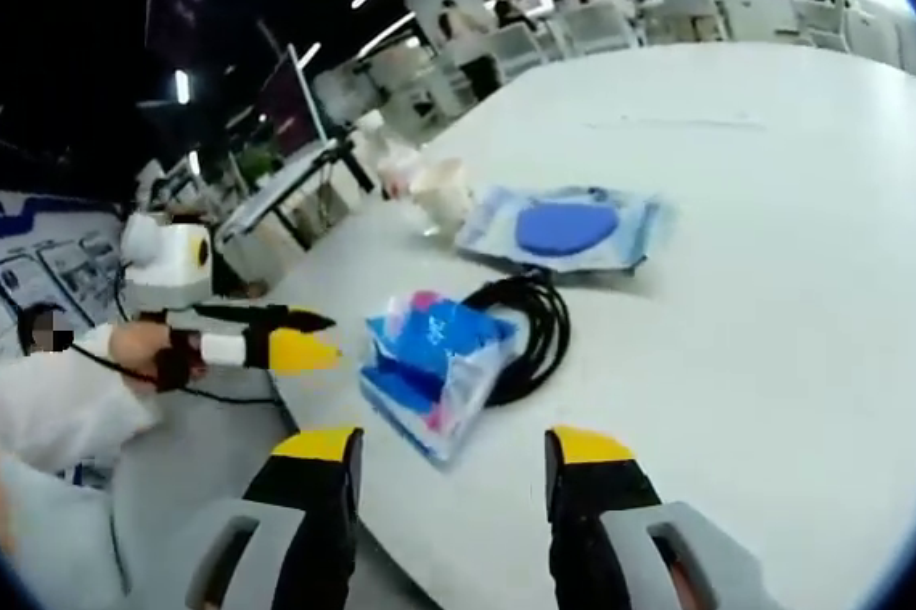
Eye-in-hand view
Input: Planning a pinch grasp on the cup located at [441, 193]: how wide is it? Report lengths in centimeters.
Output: approx. 5.9 cm
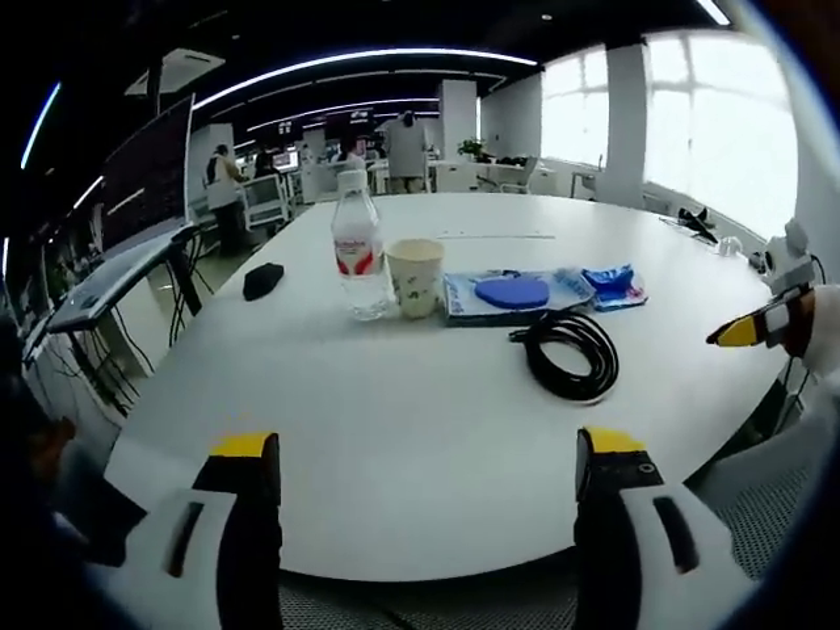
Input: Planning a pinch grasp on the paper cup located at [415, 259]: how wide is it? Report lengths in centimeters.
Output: approx. 5.5 cm
